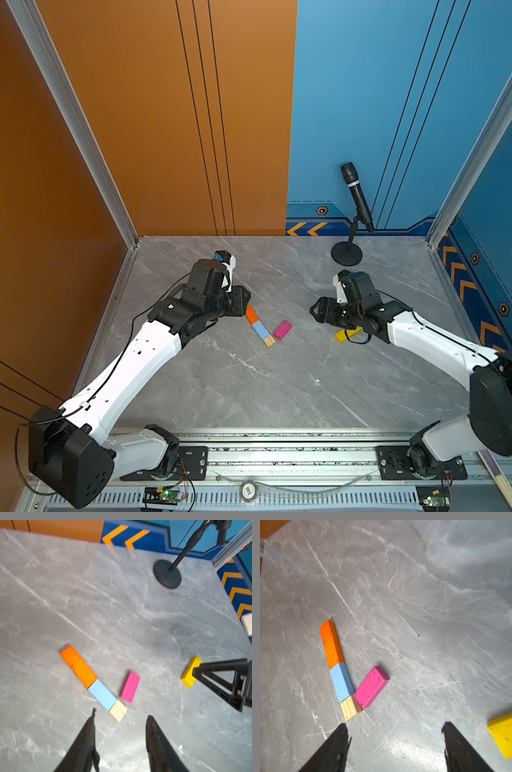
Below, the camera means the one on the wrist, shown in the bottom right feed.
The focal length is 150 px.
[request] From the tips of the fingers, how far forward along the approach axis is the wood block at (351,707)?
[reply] 11.3cm
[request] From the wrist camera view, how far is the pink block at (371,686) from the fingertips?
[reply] 13.7cm
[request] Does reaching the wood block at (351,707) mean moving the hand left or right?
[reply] left
